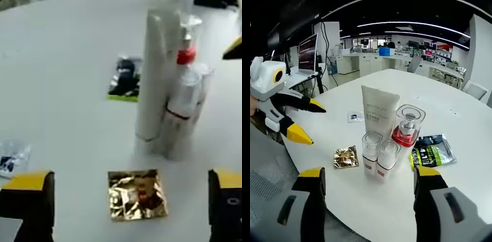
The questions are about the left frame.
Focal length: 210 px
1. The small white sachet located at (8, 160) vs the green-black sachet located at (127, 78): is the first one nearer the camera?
yep
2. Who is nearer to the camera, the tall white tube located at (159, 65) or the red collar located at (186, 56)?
the tall white tube
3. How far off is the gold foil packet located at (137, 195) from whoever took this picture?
roughly 228 mm
